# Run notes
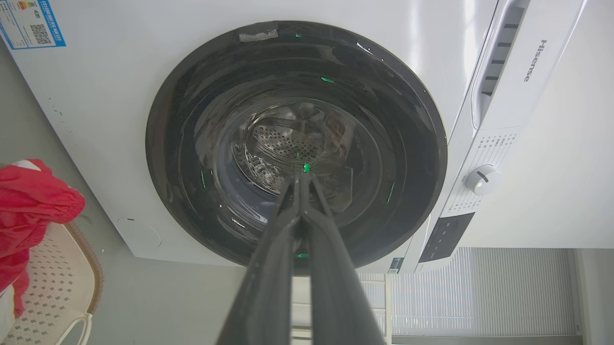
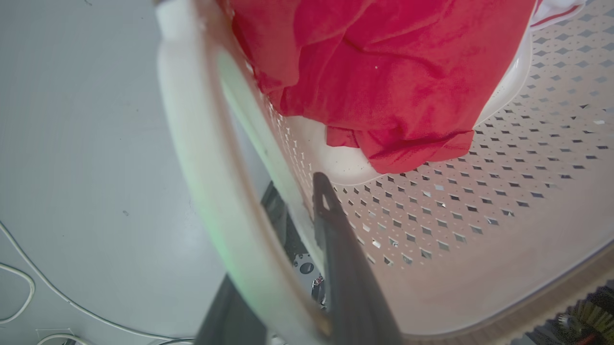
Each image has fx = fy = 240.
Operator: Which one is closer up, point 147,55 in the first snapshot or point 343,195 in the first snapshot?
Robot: Point 147,55 in the first snapshot
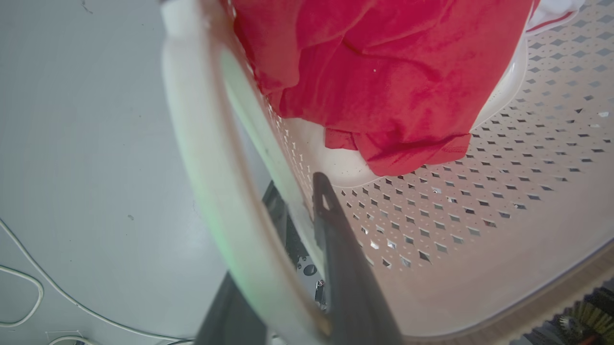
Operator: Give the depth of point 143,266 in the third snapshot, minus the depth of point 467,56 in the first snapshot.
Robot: 0.16 meters
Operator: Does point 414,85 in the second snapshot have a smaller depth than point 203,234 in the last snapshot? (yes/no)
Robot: Yes
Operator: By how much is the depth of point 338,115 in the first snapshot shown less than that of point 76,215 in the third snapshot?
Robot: 0.06 meters
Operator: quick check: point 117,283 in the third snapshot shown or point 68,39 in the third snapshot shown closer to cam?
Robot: Point 68,39 in the third snapshot shown
